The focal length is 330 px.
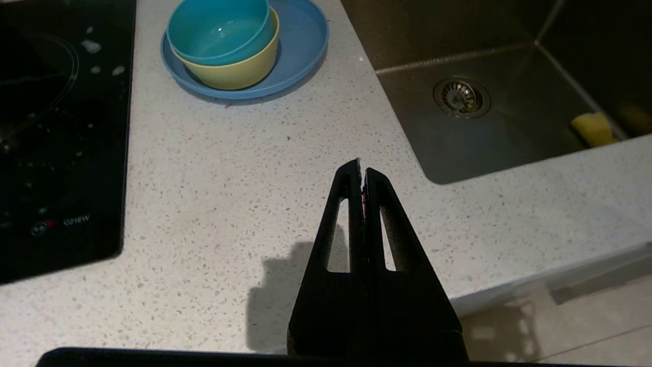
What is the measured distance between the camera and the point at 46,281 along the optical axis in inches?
10.36

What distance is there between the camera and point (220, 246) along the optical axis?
277 millimetres

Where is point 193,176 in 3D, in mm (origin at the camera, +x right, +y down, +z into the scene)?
(-123, -13, 310)

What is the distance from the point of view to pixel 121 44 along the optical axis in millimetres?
398

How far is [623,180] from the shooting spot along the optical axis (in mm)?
311

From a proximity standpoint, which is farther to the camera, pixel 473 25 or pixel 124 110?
pixel 473 25

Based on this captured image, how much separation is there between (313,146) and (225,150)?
0.087 m

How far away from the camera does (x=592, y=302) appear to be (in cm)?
104.9

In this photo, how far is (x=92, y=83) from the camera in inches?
14.38

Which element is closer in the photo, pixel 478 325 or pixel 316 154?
pixel 316 154

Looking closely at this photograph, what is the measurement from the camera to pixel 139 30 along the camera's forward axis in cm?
42.3

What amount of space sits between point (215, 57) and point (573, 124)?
0.653 m

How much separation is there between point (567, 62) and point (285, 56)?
2.050 feet

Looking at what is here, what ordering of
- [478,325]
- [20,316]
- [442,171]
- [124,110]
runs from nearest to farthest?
1. [20,316]
2. [124,110]
3. [442,171]
4. [478,325]

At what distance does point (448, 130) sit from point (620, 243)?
377 millimetres

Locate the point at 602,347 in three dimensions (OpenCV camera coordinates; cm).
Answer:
(83.6, 47.3, 98.2)

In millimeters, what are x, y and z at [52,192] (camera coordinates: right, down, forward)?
(-248, 2, 299)

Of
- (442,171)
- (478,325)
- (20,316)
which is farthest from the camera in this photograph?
(478,325)

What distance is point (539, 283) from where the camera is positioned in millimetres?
286

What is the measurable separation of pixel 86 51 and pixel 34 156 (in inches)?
5.96

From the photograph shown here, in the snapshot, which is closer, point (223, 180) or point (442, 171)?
point (223, 180)

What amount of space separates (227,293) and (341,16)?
38.4 cm

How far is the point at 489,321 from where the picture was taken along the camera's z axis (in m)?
1.009
